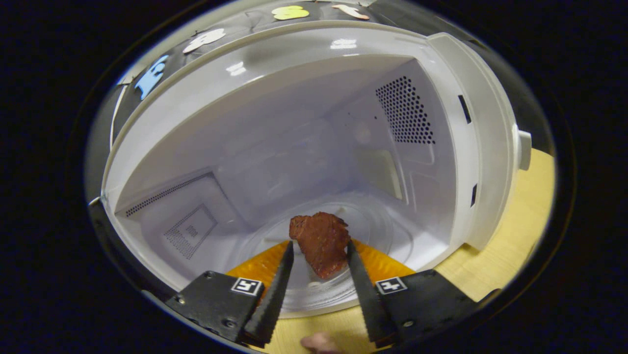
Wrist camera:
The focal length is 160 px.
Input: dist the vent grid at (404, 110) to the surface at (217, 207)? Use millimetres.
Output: About 338 mm, straight-line.
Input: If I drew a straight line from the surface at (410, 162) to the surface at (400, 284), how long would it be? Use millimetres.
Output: They're about 117 mm apart.
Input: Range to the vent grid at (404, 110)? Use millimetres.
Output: 99 mm or so.
